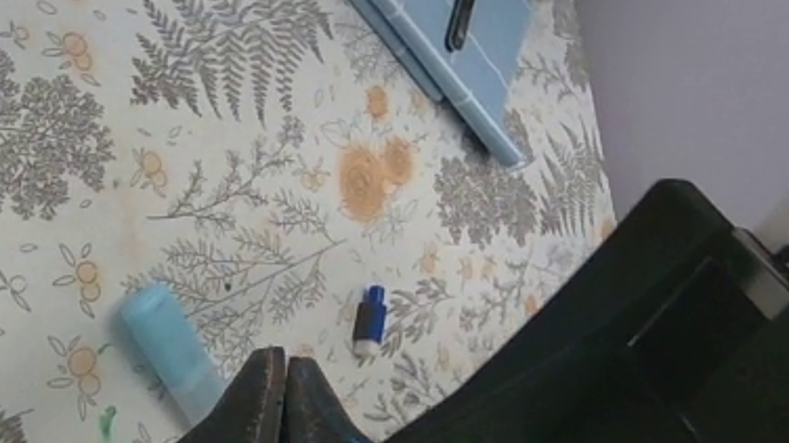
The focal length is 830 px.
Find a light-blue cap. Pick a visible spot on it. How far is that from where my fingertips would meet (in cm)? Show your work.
Where the fingertips would meet: at (284, 369), depth ≈ 14.9 cm
Light-blue cap: at (156, 324), depth ≈ 33.9 cm
Ahead = object depth - fingertip depth = 33.9 - 14.9 = 19.0 cm
Right of the fingertips ≈ -5.4 cm
Down from the fingertips ≈ 0.4 cm
Total distance = √(ahead² + right² + down²) = √(19.0² + (-5.4)² + 0.4²) = 19.8 cm
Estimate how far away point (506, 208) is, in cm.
60.7
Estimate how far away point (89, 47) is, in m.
0.35
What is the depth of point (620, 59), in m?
0.77
